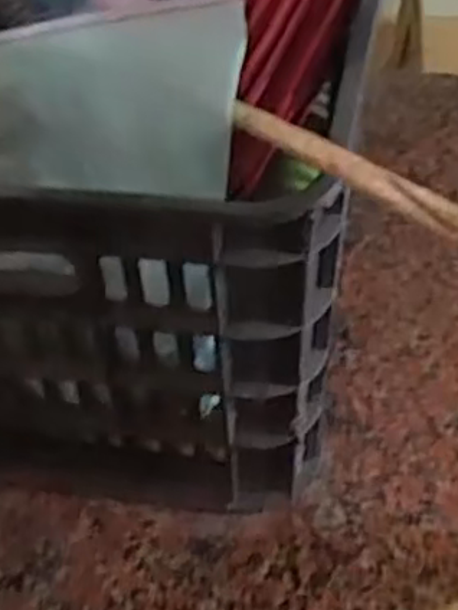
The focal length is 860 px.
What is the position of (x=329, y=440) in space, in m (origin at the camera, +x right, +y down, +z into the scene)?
(0.068, 0.093, 0.586)

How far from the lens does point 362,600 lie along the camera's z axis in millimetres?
508

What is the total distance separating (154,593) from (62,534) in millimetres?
74

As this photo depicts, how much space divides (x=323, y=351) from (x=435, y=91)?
1.553 feet

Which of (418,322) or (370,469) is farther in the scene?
(418,322)

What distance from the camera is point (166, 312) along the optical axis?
42.2cm

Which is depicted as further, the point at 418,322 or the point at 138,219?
the point at 418,322

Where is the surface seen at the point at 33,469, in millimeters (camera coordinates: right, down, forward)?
(-129, 109, 570)

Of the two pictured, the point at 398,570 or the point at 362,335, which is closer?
the point at 398,570

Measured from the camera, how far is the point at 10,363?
47.2cm

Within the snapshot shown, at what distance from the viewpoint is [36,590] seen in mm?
524

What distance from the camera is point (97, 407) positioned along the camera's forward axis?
51.7 cm

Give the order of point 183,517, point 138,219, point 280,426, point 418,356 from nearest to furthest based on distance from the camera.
point 138,219
point 280,426
point 183,517
point 418,356

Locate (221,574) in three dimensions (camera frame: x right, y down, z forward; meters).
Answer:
(-0.005, 0.166, 0.527)

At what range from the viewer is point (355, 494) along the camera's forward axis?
560 mm

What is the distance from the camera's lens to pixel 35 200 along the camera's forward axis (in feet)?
1.20

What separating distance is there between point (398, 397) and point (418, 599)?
148 mm

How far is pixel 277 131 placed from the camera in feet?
1.27

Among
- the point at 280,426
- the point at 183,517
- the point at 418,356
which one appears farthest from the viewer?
the point at 418,356

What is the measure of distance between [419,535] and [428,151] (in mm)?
391

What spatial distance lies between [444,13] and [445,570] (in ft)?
5.40

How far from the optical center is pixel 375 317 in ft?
2.18

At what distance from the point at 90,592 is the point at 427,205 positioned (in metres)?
0.33
